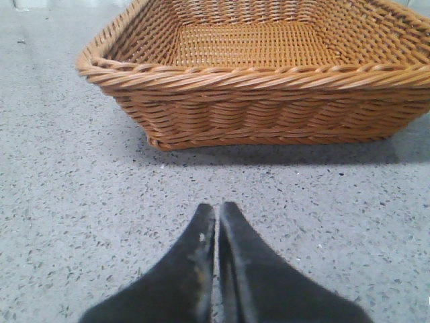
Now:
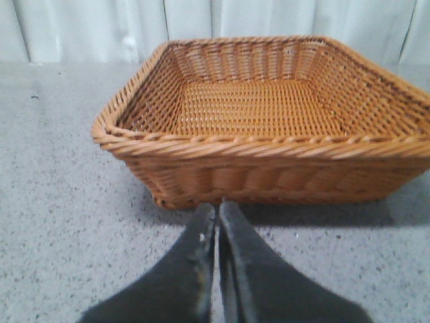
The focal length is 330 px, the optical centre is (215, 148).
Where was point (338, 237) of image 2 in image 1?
[341, 174]
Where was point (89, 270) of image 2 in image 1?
[82, 208]
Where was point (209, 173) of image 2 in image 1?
[206, 110]
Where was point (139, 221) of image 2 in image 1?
[134, 161]
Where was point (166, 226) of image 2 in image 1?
[162, 166]
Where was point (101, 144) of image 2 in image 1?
[87, 77]
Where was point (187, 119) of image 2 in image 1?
[182, 62]
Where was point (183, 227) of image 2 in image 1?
[180, 168]
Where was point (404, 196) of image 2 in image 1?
[411, 135]
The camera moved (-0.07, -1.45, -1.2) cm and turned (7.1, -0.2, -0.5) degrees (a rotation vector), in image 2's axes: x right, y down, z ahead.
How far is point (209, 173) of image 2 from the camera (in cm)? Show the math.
Same point in image 1: (206, 110)
Lens distortion: small
Corrected for the turn = (206, 110) rotated by (-7.1, 0.2, 0.5) degrees = (207, 151)
Parallax in y = 151 − 173 = -22 px
Pixels from centre = 151 − 148 = 3 px
Depth = (focal length × move down − pixels from centre × move ahead) / parallax = (330 × (-1.45) − 3 × (-1.2)) / (-22) = (-478.5 − (-3.6)) / (-22) = -474.9 / (-22) = 21.6 cm
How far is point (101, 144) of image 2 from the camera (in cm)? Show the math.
Same point in image 1: (87, 77)
Lens distortion: small
Corrected for the turn = (87, 77) rotated by (-7.1, 0.2, 0.5) degrees = (91, 118)
Parallax in y = 118 − 144 = -26 px
Pixels from centre = 118 − 148 = -30 px
Depth = (focal length × move down − pixels from centre × move ahead) / parallax = (330 × (-1.45) − (-30) × (-1.2)) / (-26) = (-478.5 − 36) / (-26) = -514.5 / (-26) = 19.8 cm
